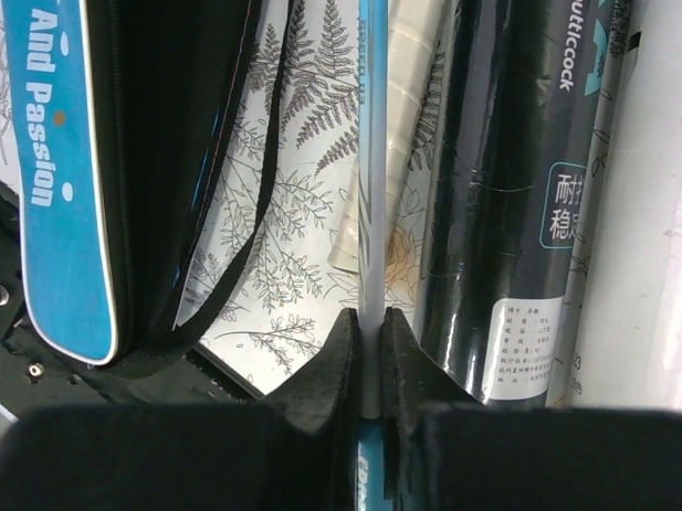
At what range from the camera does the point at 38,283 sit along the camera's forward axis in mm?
258

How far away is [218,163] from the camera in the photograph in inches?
11.01

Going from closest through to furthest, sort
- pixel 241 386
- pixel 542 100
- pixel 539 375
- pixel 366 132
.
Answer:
1. pixel 366 132
2. pixel 542 100
3. pixel 539 375
4. pixel 241 386

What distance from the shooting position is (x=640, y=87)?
7.04 inches

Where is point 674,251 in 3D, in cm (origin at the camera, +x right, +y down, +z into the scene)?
(12.7, -0.2, 17.2)

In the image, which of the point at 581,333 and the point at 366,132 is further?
the point at 581,333

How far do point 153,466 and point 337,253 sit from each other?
0.214 meters

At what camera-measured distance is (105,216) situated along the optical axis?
0.772ft

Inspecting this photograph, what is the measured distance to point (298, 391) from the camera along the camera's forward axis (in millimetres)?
84

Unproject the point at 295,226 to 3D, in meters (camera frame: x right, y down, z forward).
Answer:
(-0.025, -0.016, 0.275)

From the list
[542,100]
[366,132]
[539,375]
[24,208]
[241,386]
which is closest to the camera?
[366,132]

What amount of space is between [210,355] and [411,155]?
173 millimetres

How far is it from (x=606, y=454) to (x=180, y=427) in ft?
0.094

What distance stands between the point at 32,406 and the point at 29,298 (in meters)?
0.118

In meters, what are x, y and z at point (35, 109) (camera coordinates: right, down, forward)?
(-0.141, -0.068, 0.231)

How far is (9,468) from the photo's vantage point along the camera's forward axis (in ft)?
0.107

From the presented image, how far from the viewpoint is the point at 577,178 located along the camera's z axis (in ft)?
0.605

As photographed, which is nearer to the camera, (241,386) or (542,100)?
(542,100)

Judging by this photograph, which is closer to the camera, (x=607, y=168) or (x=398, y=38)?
(x=607, y=168)

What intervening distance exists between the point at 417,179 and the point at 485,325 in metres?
0.095

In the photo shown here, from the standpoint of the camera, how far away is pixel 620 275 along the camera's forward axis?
0.617 ft

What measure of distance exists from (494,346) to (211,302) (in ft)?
0.566

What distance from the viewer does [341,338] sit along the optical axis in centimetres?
11.5
